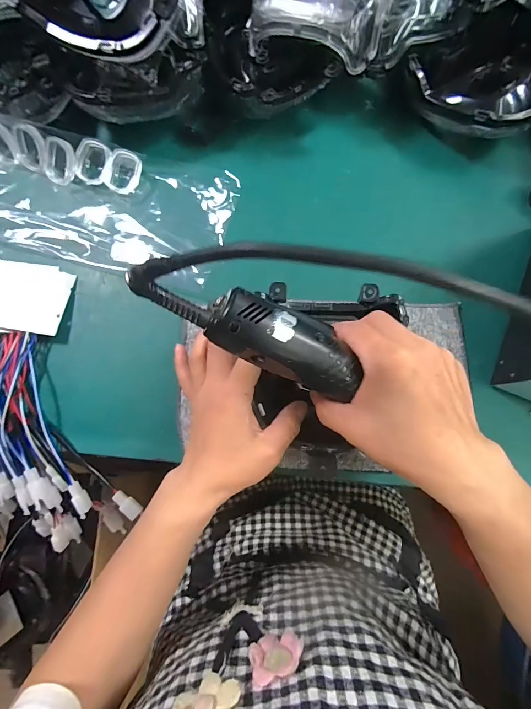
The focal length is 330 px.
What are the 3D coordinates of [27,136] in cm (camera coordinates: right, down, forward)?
(-24.9, -22.8, 35.0)

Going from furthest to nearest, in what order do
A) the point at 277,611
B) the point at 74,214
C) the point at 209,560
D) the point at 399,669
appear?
the point at 209,560 → the point at 74,214 → the point at 277,611 → the point at 399,669

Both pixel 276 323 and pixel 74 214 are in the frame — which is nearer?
pixel 276 323

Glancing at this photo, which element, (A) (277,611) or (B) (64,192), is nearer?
(A) (277,611)

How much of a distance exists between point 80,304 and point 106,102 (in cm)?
19.5

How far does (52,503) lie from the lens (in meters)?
0.324

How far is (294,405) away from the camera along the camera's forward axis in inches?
10.53

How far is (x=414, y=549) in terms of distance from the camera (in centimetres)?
44.1

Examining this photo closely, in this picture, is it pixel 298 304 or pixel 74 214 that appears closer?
pixel 298 304

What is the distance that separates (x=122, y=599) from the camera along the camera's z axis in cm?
23.5

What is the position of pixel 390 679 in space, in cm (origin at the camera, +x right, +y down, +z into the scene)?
(7.7, 20.1, 20.7)

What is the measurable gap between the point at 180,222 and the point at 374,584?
17.50 inches

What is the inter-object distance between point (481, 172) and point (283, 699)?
48.4 cm

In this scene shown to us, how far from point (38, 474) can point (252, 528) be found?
25.7 cm

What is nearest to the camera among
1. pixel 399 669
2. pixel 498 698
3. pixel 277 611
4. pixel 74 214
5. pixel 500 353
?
pixel 399 669

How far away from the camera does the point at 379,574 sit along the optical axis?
379mm

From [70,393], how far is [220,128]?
32.1cm

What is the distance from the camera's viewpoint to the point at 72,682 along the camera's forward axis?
0.219 m

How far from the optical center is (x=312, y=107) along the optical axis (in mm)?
373

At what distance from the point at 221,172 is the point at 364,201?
6.23 inches

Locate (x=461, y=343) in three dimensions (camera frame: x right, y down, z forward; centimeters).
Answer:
(18.7, -1.0, 31.9)

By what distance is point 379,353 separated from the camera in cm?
19.5

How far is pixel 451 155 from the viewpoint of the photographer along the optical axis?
364mm
